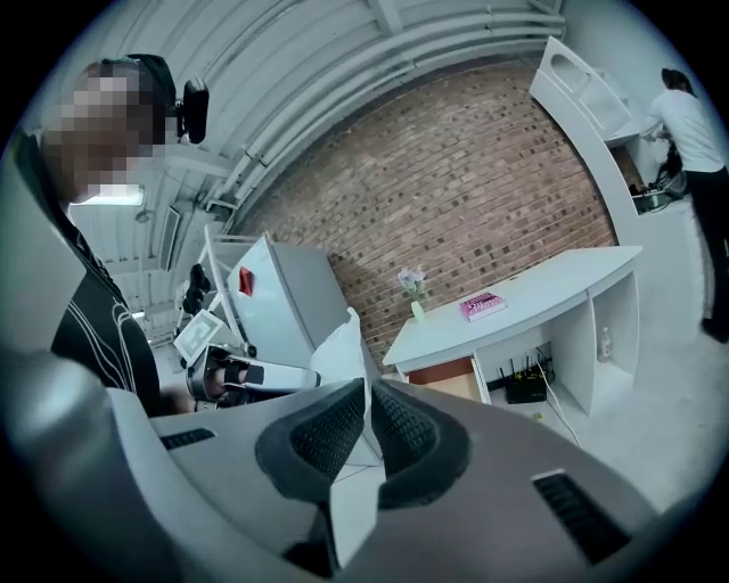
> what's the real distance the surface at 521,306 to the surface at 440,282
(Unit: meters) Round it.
0.64 m
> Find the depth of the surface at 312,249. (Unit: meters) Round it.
1.25 m
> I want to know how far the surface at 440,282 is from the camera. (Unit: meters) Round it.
1.16 m
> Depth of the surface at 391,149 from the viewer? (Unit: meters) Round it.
1.13 m
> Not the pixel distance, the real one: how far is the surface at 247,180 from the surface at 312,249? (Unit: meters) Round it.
1.13 m
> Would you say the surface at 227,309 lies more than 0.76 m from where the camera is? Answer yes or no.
yes
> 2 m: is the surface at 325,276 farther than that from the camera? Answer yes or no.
no
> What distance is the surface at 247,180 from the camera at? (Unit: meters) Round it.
1.35 m
